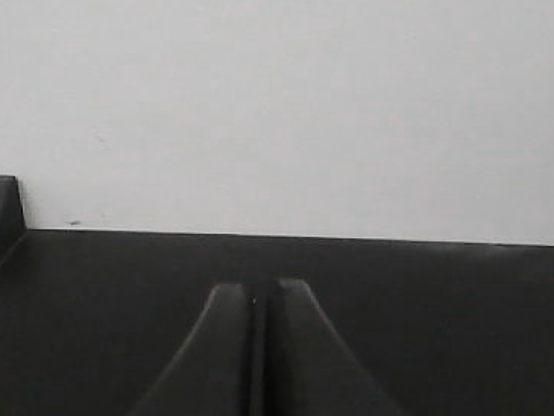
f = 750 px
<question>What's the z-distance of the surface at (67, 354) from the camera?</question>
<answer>0.659 metres.</answer>
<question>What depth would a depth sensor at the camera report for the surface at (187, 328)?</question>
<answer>0.696 metres.</answer>
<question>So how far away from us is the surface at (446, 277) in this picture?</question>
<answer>0.763 metres.</answer>
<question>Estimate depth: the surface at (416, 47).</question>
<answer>0.727 metres.</answer>
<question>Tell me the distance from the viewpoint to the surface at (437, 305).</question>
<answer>0.721 metres.</answer>
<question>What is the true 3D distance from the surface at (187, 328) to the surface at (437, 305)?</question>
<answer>0.237 metres.</answer>
